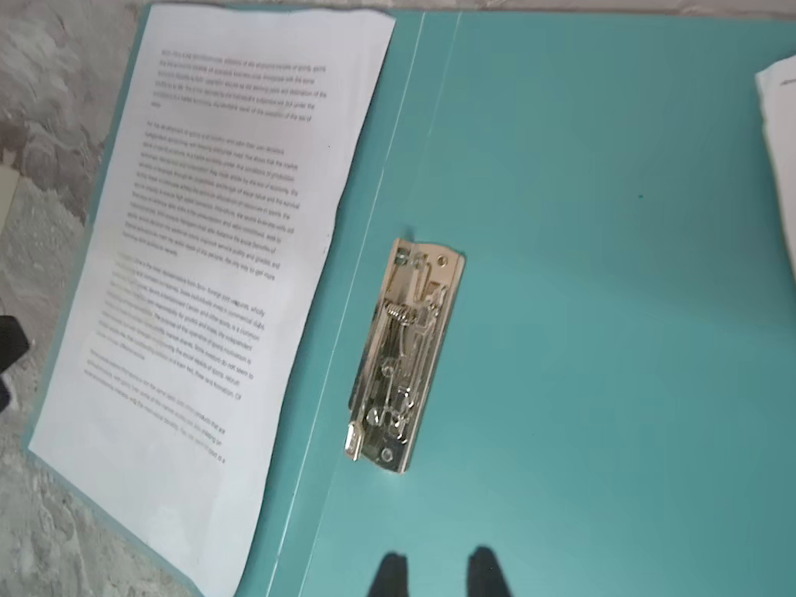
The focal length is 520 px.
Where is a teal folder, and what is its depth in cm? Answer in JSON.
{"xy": [629, 442], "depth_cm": 19.5}
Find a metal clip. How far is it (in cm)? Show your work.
Position in the image: (423, 276)
Edges: (371, 460), (431, 244)
Span in the image = sqrt((431 - 371)^2 + (460 - 244)^2) = 224 px
Actual span: about 9.9 cm
Distance from the camera = focal length * actual span / span in the image = 520 * 9.9 / 224 = 23.0 cm
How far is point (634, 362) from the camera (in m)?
0.20
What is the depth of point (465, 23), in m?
0.25
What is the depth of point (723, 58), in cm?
19.6
